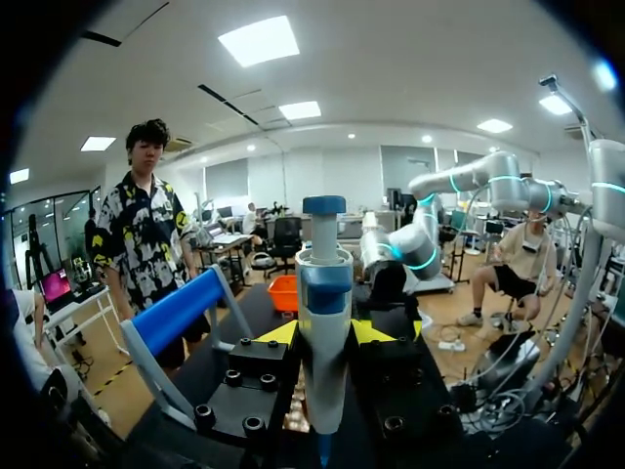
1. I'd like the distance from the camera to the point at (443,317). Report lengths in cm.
173.1 centimetres
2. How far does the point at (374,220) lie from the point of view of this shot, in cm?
240.9 centimetres
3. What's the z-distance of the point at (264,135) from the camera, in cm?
363.9 centimetres
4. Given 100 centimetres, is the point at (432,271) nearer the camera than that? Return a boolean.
true
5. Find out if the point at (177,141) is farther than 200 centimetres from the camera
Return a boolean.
true
